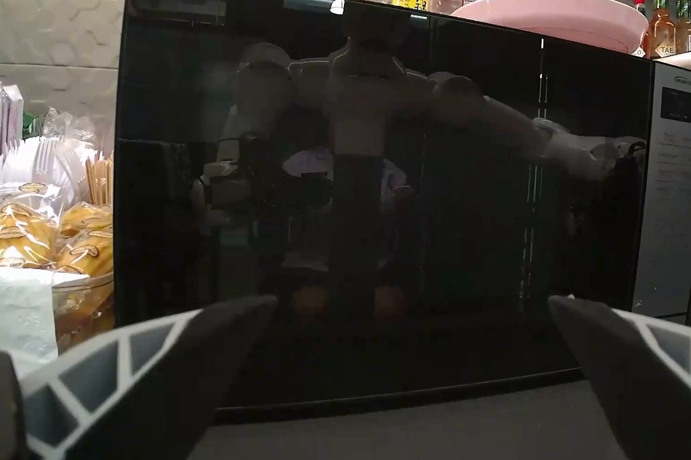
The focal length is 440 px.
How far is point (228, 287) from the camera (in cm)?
28.1
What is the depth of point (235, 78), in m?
0.271
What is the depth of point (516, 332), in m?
0.361
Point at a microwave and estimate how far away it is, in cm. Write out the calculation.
Pixel: (409, 174)
Edge pixels: (382, 400), (423, 11)
Apparent size = √((423 - 382)² + (400 - 11)²) = 391 px
True size ≈ 28.9 cm
Distance = focal length · true size / apparent size = 440 · 28.9 / 391 = 32.5 cm
